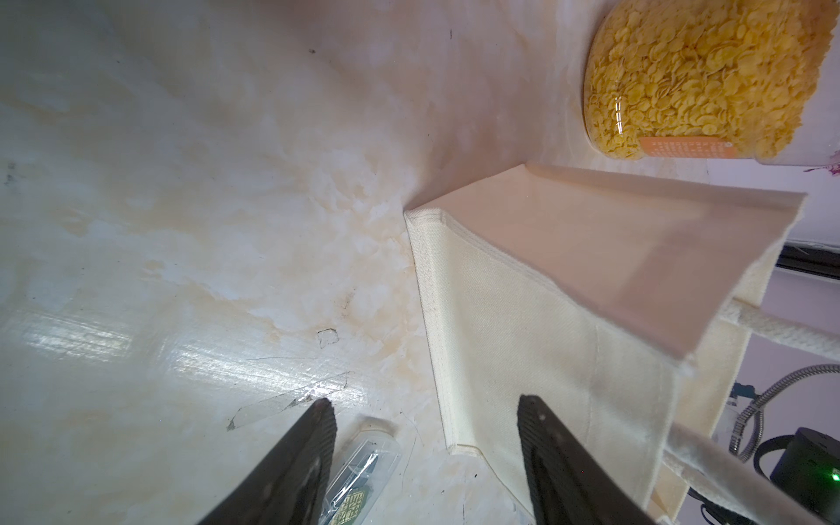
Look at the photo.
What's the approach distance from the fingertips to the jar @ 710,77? 0.169 meters.
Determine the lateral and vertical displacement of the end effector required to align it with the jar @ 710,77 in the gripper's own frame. Right: 0.199 meters and up: 0.098 meters.
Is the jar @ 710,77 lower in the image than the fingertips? No.
